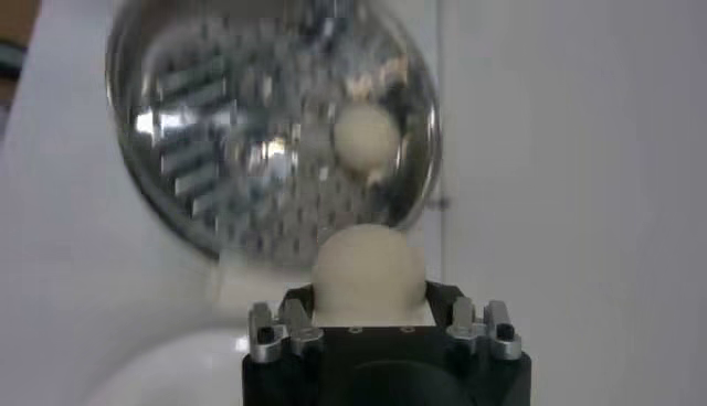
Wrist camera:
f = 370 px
distance to the spot at 306,74 minus distance to the spot at 381,340: 24 cm
depth of the perforated tray at 254,155: 36 cm
distance from camera to the spot at 158,206: 30 cm
estimated depth of the spot at 51,164: 41 cm
the spot at 158,151 depth value: 32 cm
